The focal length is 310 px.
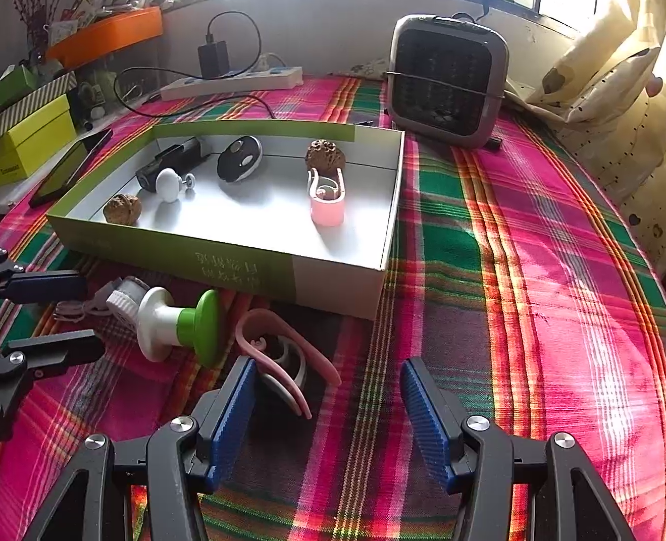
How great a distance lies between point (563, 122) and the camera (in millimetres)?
346

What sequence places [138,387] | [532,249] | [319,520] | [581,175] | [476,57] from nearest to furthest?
[319,520]
[138,387]
[532,249]
[476,57]
[581,175]

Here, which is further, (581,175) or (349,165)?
(581,175)

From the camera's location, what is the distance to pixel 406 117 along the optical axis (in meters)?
0.287

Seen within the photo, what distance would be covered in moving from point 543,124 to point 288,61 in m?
0.501

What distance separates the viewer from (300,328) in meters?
0.143

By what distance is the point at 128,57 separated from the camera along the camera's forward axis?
17.01 inches

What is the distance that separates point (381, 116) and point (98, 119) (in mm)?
573

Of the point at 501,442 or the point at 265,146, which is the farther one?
the point at 265,146

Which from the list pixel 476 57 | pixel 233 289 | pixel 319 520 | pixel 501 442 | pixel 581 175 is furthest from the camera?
pixel 581 175

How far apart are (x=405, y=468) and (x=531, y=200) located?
240 millimetres

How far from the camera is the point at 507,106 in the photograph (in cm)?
42.0

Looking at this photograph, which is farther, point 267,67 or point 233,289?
point 267,67

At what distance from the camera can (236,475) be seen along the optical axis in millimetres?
96

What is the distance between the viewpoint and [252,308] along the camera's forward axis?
15.1 centimetres

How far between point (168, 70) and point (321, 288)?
0.750 meters

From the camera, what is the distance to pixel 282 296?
14.6 cm

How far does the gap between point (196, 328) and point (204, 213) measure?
0.116 m

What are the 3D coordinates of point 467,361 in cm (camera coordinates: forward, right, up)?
(13.1, 6.3, -4.2)

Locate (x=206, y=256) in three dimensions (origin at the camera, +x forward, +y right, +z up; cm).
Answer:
(13.7, -5.9, 0.7)

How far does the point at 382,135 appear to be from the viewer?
218 mm

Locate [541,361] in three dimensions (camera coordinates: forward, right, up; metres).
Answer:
(0.129, 0.107, -0.045)

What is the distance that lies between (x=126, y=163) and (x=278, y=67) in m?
0.355
